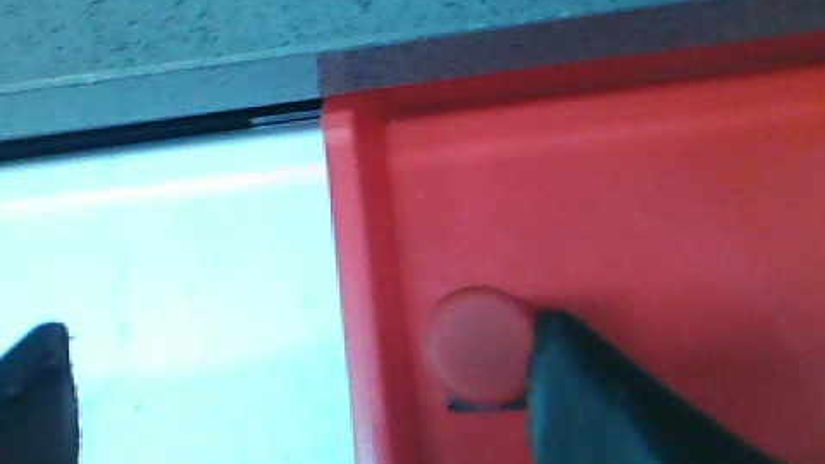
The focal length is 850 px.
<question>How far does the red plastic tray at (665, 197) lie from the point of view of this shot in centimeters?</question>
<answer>34.3</answer>
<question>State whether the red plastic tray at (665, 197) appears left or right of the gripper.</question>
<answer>right</answer>
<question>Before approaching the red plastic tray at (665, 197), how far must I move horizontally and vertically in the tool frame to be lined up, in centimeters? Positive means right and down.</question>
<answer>14.4, 6.7</answer>
